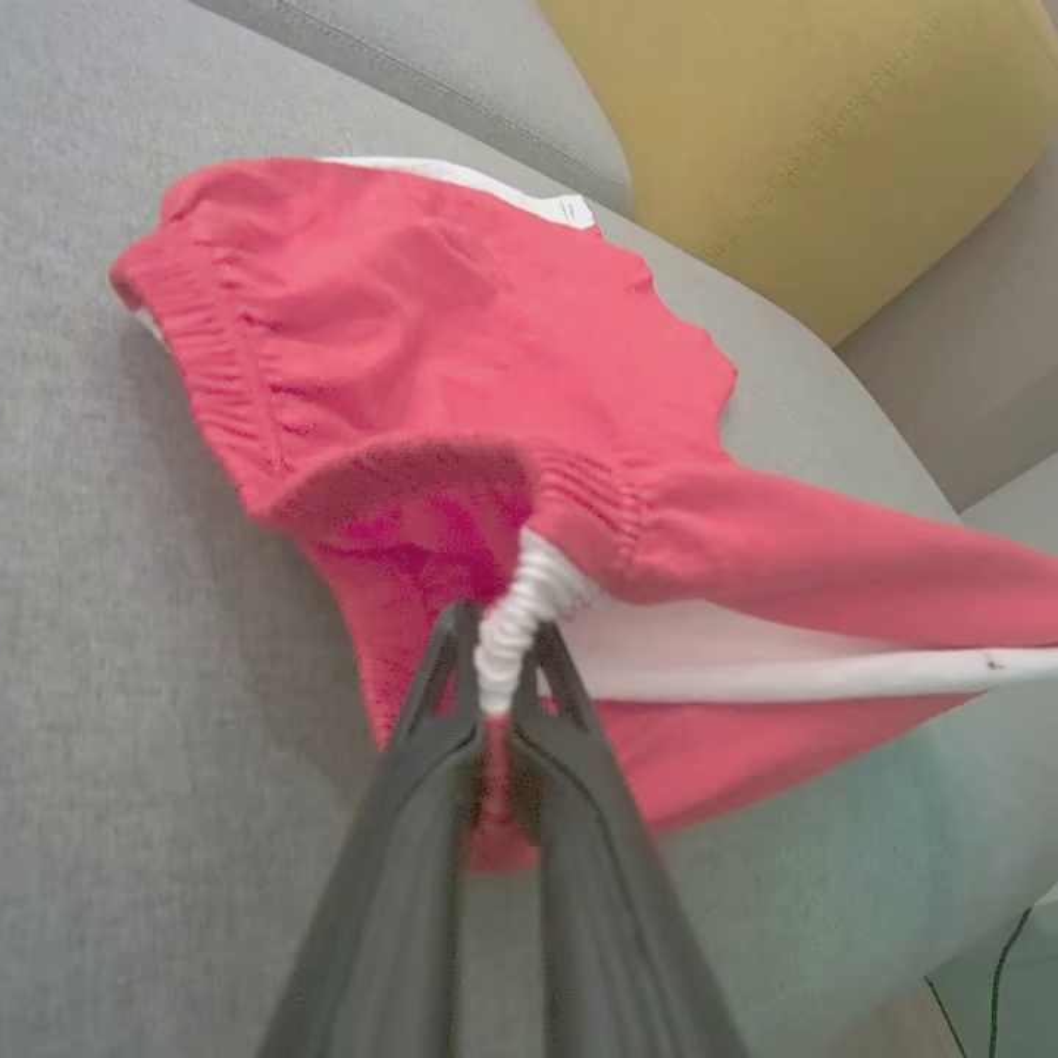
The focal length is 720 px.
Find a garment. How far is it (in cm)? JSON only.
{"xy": [457, 394], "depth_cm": 22.3}
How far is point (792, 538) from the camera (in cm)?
12.9
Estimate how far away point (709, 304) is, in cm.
47.2
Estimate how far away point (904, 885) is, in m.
0.28
